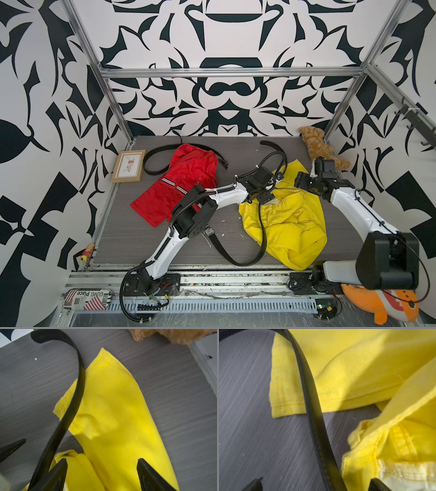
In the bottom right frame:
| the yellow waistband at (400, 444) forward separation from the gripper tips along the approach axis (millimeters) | 18 |
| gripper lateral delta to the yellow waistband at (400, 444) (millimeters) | 71 to the right |
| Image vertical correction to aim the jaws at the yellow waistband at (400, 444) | up |
